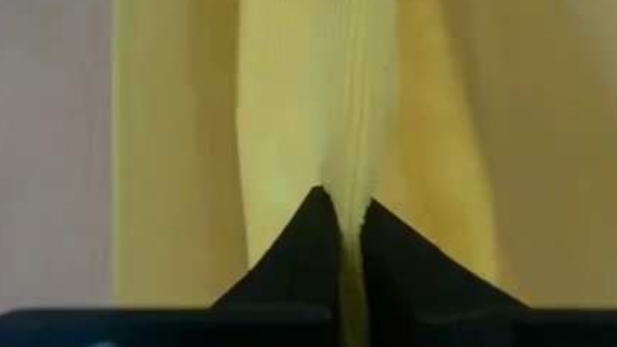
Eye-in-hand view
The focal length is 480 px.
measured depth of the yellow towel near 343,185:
0.103 meters
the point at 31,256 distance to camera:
0.186 meters
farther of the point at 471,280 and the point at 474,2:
the point at 474,2
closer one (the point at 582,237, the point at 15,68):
the point at 582,237
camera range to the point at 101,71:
0.209 meters
